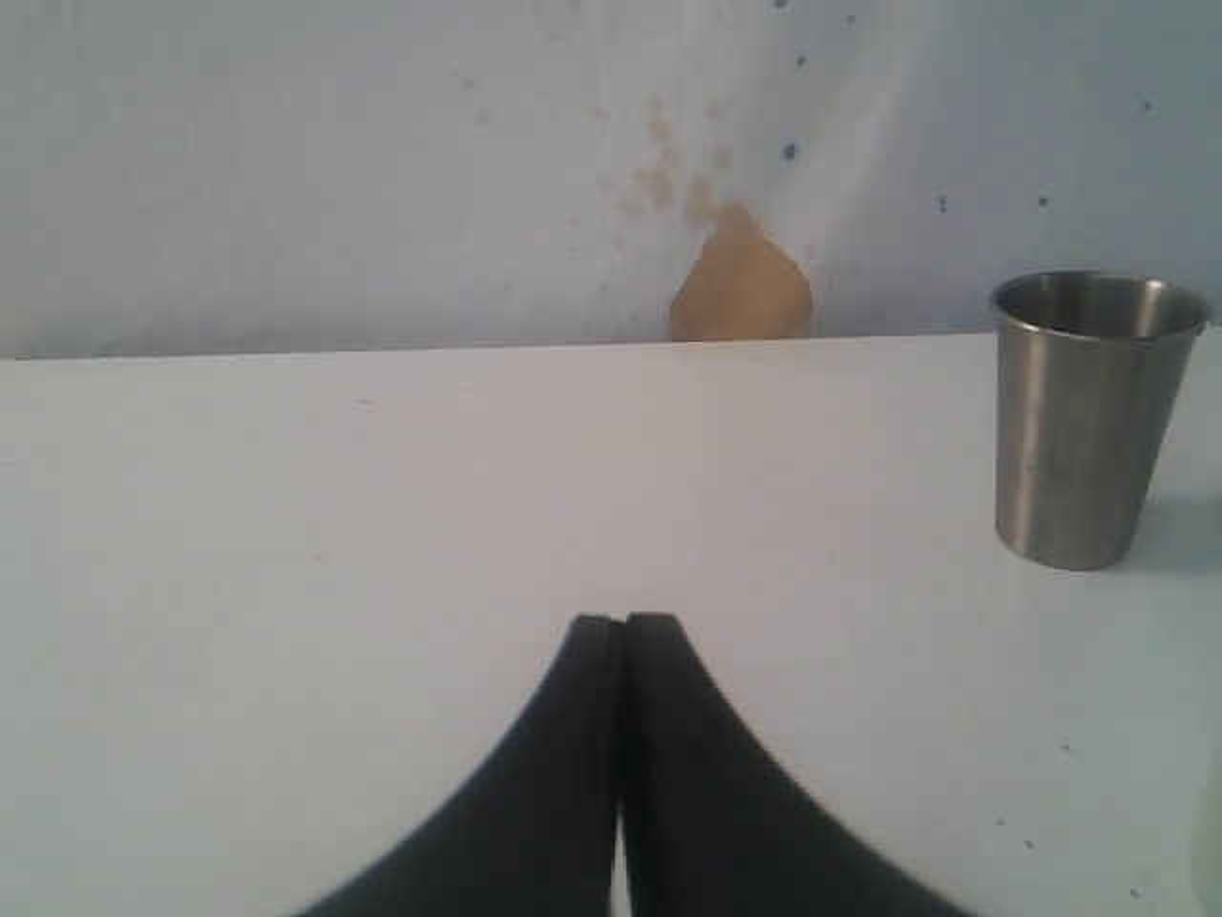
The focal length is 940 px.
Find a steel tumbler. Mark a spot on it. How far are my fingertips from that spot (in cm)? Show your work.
Where the fingertips would meet: at (621, 667), depth ≈ 12.0 cm
Steel tumbler: at (1093, 419), depth ≈ 39.7 cm
Ahead = object depth - fingertip depth = 39.7 - 12.0 = 27.7 cm
Right of the fingertips ≈ 20.2 cm
Down from the fingertips ≈ -3.1 cm
Distance = √(ahead² + right² + down²) = √(27.7² + 20.2² + (-3.1)²) = 34.4 cm
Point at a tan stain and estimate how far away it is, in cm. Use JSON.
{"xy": [739, 289], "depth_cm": 78.6}
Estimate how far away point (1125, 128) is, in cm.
68.5
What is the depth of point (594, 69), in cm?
72.2
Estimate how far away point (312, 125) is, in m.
0.75
